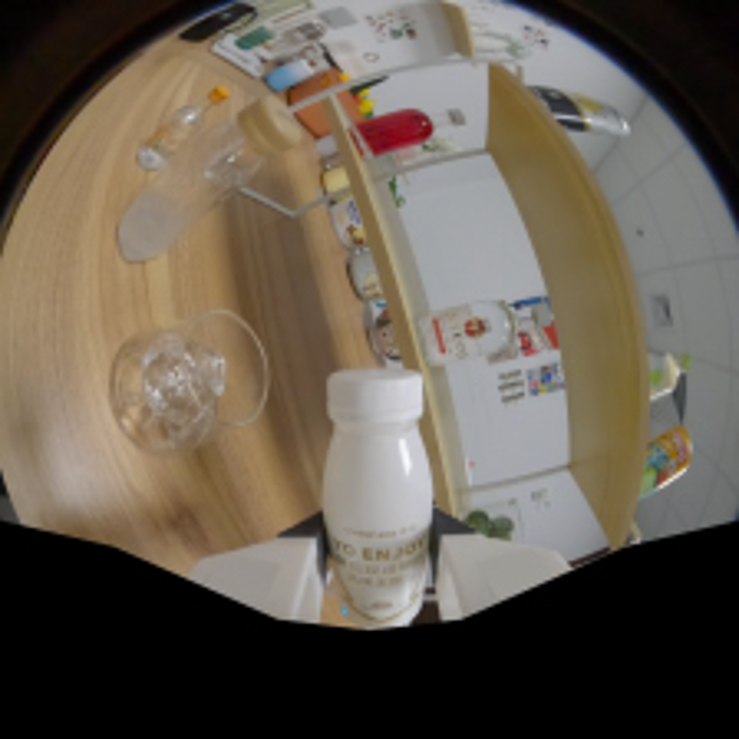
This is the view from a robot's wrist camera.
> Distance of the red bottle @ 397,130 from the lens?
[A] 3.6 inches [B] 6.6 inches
B
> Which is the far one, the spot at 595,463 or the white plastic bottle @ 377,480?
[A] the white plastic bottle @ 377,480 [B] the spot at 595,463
B
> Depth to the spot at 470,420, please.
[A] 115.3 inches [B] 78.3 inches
B
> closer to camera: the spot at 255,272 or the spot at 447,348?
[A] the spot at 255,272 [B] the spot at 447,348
B
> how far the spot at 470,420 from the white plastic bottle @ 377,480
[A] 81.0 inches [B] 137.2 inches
A
